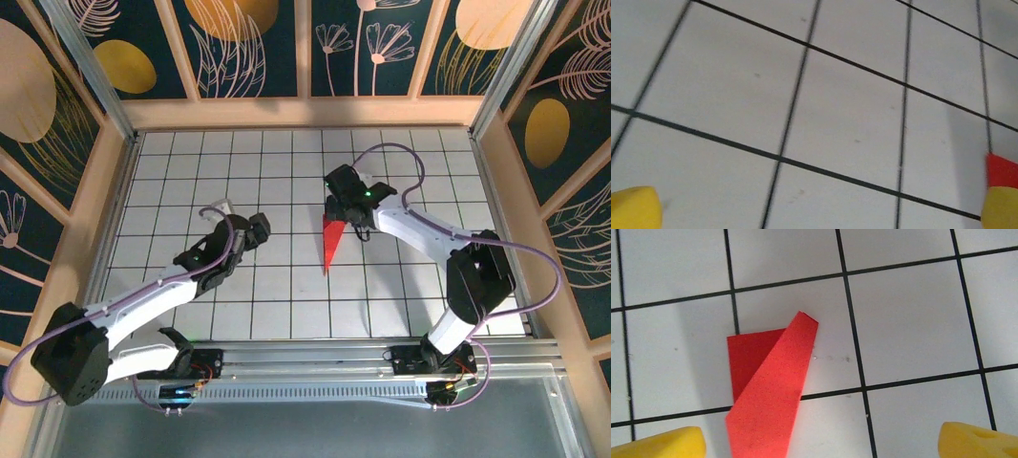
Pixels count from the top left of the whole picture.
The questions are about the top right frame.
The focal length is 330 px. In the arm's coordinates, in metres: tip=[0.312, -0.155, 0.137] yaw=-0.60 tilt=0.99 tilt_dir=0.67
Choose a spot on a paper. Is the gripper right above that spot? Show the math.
Paper: at (1015, 169)
Going straight down, the gripper lands at: (731, 226)
Error right in the picture ~ 0.262 m
Error up in the picture ~ 0.054 m
Picture right, in the arm's axes = (cos(yaw), sin(yaw)) = (cos(-0.60), sin(-0.60)) = (0.825, -0.565)
Picture up, in the arm's axes = (-sin(yaw), cos(yaw)) = (0.565, 0.825)
Move = error right * picture right + error up * picture up = 0.262 * (0.825, -0.565) + 0.054 * (0.565, 0.825) = (0.247, -0.103) m
New position = tip + move = (0.312, -0.155) + (0.247, -0.103) = (0.559, -0.258) m
Length of the move = sqrt(0.247**2 + (-0.103)**2) = 0.268 m
Lined up (within 0.02 m)? 0.268 >= 0.02, so no
